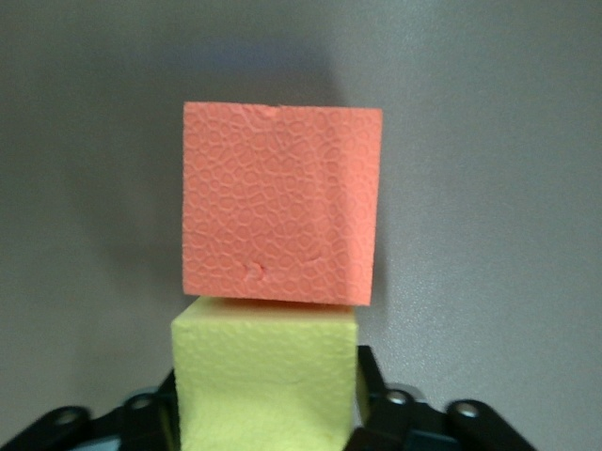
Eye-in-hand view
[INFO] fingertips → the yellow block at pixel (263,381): 5 cm
